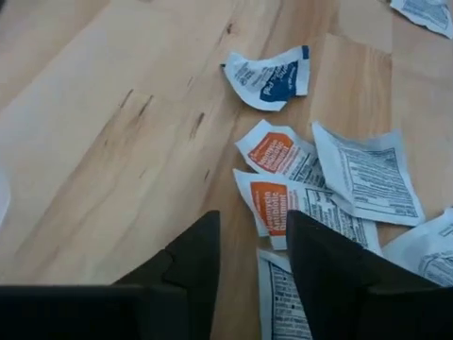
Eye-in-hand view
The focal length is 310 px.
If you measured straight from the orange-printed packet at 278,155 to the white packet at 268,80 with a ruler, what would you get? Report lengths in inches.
1.8 in
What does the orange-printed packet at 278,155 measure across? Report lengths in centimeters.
3.7 cm
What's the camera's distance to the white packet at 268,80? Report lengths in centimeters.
15.7 cm
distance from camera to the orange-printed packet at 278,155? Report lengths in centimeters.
13.6 cm
